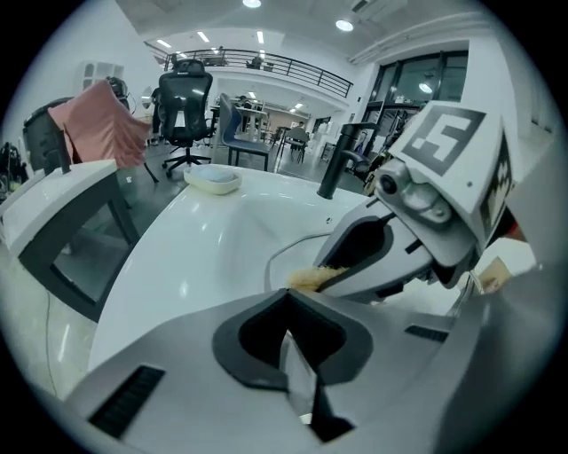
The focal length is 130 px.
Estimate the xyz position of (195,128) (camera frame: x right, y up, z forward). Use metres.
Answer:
(-0.853, 0.945, 0.972)

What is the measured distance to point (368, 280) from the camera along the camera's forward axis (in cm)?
8.5

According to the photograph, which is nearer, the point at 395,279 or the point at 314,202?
the point at 395,279

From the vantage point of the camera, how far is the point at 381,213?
107 mm

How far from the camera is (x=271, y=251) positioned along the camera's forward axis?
0.863ft

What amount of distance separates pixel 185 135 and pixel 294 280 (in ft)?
5.161

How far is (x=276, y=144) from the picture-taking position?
3.613 metres

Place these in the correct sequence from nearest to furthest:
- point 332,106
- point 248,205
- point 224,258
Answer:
point 224,258 < point 248,205 < point 332,106

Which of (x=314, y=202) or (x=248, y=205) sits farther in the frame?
(x=314, y=202)

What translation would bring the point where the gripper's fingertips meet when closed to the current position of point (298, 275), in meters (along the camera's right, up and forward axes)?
(0.005, 0.009, 0.005)

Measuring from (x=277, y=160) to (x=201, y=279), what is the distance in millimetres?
2760

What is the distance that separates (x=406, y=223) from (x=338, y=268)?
0.256ft

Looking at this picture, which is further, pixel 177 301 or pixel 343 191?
pixel 343 191

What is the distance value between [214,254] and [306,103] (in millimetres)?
5478

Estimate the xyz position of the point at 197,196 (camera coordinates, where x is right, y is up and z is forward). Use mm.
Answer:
(-145, 50, 197)

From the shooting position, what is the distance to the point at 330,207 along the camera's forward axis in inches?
12.14

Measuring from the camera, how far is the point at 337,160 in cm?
26.8

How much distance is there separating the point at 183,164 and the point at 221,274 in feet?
6.260

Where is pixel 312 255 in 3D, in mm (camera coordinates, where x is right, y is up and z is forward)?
(68, -71, 311)

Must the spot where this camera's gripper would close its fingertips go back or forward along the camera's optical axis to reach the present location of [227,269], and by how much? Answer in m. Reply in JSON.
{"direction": "forward", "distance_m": 0.024}

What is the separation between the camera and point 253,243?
0.728 ft

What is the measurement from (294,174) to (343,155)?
1.996 m

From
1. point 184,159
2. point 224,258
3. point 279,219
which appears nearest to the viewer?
point 224,258

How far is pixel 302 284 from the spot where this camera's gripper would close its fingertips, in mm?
8

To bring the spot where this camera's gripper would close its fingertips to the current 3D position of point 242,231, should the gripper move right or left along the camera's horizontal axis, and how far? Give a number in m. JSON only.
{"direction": "left", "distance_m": 0.073}

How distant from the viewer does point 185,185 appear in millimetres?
1072

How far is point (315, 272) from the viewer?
11.9cm
